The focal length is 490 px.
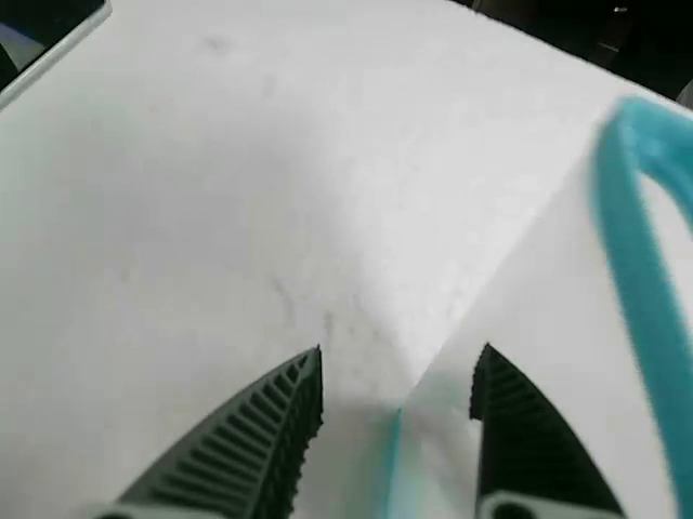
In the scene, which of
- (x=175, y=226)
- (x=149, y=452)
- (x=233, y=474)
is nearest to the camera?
(x=233, y=474)

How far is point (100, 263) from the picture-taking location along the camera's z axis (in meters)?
0.294

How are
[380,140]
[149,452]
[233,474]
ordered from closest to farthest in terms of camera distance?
1. [233,474]
2. [149,452]
3. [380,140]

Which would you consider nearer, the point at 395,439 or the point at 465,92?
the point at 395,439

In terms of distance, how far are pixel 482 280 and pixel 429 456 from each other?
0.116 metres

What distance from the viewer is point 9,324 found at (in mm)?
275

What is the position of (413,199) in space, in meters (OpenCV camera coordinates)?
(0.046, -0.042, 0.339)

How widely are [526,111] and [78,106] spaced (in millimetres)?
326

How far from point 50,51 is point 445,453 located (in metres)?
0.371

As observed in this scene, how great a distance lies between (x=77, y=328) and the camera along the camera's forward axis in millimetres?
279

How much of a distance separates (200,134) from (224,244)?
0.085 m

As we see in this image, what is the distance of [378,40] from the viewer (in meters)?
0.390

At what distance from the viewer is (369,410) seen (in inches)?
11.12

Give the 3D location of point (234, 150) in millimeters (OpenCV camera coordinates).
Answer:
(-77, -75, 335)

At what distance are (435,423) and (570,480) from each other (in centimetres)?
20.8

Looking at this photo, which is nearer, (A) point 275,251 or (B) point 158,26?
(A) point 275,251

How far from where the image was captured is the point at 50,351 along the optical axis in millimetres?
273

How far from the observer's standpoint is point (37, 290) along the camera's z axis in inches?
11.18

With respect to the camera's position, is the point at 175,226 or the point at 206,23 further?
the point at 206,23

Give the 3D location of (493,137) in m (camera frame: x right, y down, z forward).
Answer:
(0.109, -0.092, 0.368)

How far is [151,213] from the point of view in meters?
0.310

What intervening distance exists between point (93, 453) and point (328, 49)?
0.315 m

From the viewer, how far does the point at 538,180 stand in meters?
0.359
